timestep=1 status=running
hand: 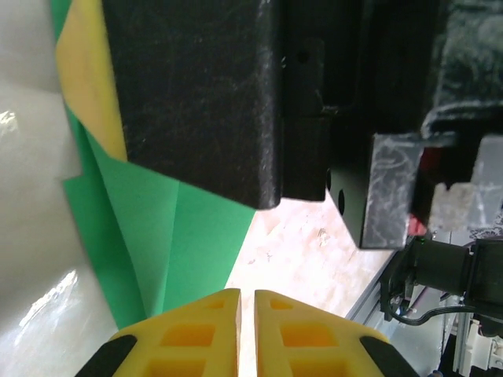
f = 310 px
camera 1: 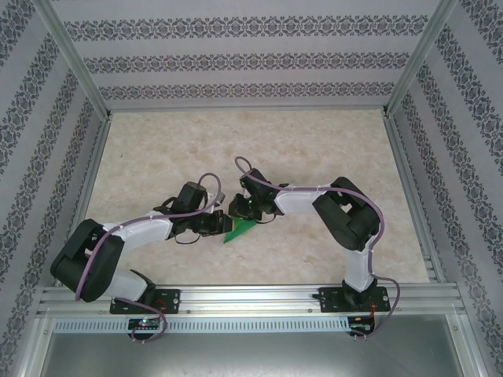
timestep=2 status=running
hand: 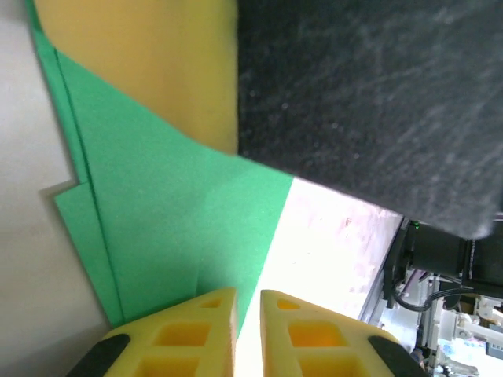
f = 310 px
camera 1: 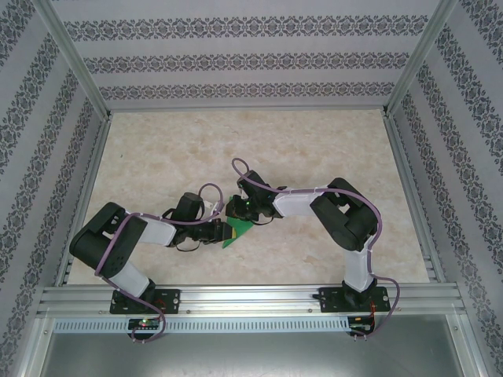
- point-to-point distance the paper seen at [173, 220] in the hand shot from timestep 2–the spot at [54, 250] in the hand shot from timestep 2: 3 cm.
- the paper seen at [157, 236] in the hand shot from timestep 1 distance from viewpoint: 12 cm.
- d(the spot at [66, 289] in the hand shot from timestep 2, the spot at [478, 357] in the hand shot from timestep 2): 409 cm.
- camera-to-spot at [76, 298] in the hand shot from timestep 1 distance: 11 cm.
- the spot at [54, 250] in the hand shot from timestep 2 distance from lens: 6 cm.
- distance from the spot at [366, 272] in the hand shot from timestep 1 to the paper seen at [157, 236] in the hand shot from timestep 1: 26 cm.
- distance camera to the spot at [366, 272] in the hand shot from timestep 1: 31 cm.
